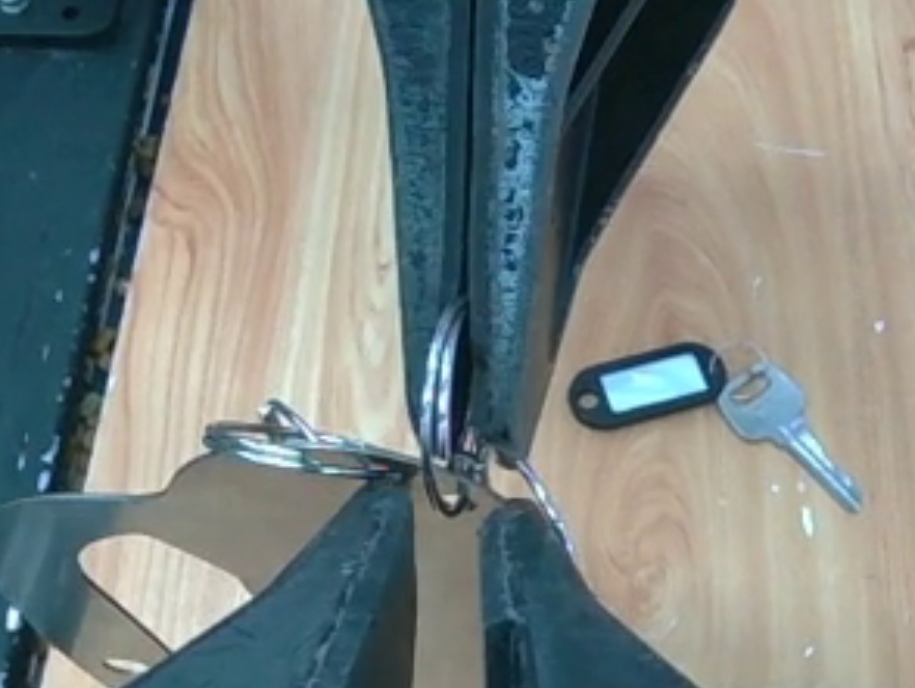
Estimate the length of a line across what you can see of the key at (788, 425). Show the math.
Actual size ≈ 4.9 cm
Edges: (731, 378), (861, 486)
Size in the image = √((861 − 731)² + (486 − 378)²) = 169 px
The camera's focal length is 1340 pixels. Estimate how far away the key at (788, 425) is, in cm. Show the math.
Depth = focal length × actual size ÷ size in the image = 1340 × 4.9 ÷ 169 = 38.9 cm
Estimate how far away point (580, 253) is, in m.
0.162
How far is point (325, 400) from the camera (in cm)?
40.7
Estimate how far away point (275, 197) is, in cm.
44.4
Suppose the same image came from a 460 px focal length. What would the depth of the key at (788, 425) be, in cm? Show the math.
Depth = focal length × actual size ÷ size in the image = 460 × 4.9 ÷ 169 = 13.3 cm
